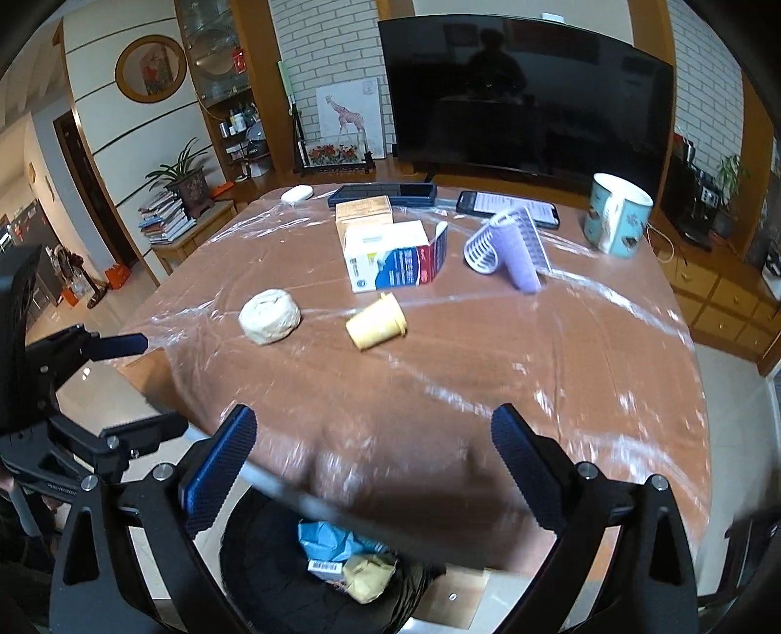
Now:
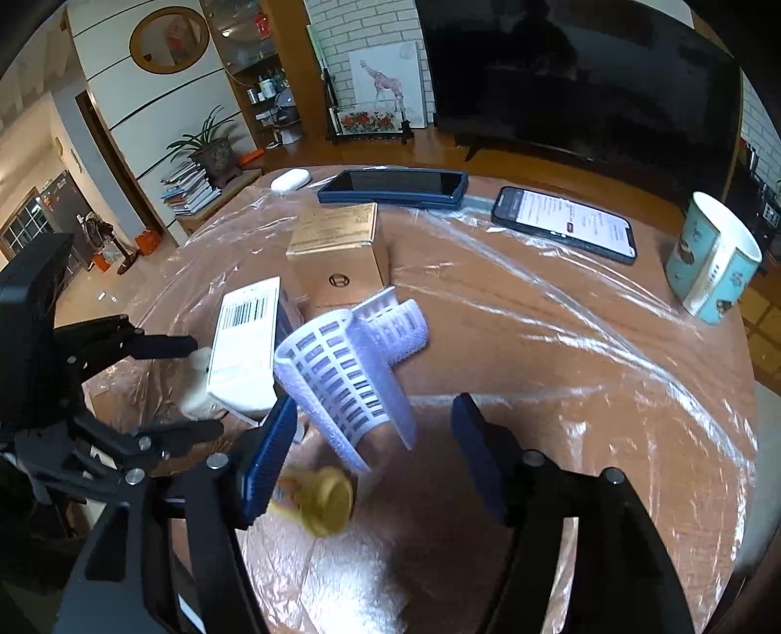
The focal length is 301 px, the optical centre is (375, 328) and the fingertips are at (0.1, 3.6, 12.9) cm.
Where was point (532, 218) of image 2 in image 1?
[484, 207]
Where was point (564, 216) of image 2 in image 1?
[506, 205]
